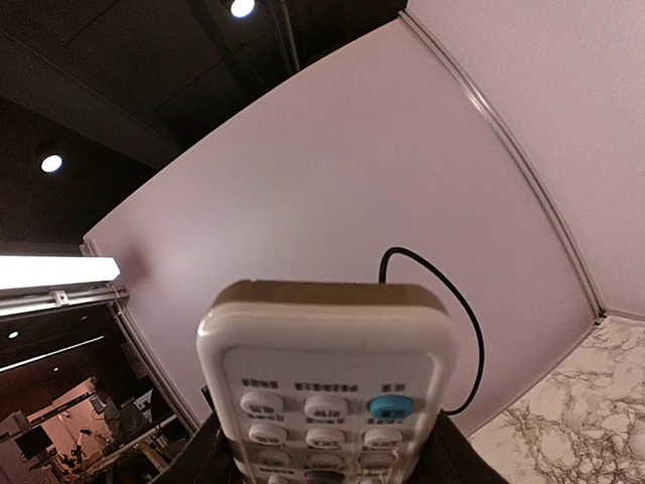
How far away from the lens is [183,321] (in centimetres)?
77.3

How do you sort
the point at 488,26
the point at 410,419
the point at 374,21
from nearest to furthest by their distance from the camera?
the point at 410,419
the point at 488,26
the point at 374,21

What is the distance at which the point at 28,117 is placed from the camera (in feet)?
6.050

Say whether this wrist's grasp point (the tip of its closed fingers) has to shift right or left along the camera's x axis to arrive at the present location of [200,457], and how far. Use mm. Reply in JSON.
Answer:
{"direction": "left", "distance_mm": 28}

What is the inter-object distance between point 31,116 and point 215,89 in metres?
2.005

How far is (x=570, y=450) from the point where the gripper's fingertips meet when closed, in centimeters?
61.6

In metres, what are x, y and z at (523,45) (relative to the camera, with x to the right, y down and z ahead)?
(0.406, -0.376, 0.520)

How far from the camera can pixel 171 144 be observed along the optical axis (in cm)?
327.3

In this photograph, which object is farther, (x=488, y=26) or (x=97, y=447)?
(x=97, y=447)

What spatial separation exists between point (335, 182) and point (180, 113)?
128.38 inches

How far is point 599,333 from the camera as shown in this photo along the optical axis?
2.006 ft

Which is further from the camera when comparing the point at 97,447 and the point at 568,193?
the point at 97,447

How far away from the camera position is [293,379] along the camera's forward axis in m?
0.060

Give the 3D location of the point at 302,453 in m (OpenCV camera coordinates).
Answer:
(-0.003, 0.049, 0.070)

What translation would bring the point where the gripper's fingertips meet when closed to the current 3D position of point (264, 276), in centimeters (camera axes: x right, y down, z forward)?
(-11.4, 3.1, 67.2)

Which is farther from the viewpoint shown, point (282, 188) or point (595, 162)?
point (282, 188)

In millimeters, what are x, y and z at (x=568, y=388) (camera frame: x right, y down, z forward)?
(530, 310, 545)

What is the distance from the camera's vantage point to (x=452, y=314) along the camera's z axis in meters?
0.737

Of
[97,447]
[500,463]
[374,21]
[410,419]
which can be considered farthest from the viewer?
[374,21]

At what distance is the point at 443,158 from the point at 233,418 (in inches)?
31.42

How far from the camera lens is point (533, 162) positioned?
71.6 cm

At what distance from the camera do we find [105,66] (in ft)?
6.982

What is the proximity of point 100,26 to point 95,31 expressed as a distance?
0.050 metres

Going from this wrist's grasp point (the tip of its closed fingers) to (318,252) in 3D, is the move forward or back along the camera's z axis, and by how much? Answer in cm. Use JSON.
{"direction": "forward", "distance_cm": 66.8}

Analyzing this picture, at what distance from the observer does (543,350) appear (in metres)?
0.719

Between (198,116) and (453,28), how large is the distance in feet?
11.435

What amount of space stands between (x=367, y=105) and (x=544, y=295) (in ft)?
2.108
